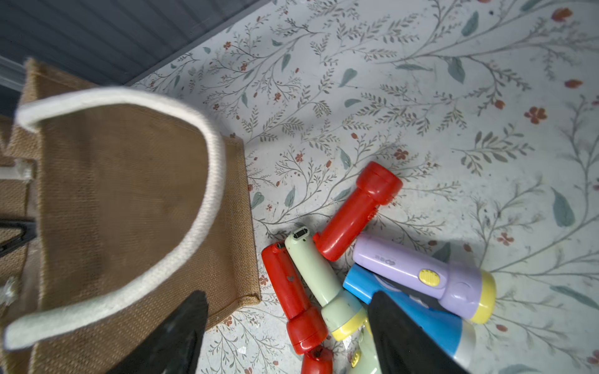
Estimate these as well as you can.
depth reading for pixel <222, 16> = 458 millimeters.
depth reading for pixel <284, 104> = 355 millimeters.
depth reading for pixel <173, 42> = 506 millimeters.
depth reading for pixel <473, 31> = 256 millimeters.
depth reading for pixel <215, 102> = 426 millimeters.
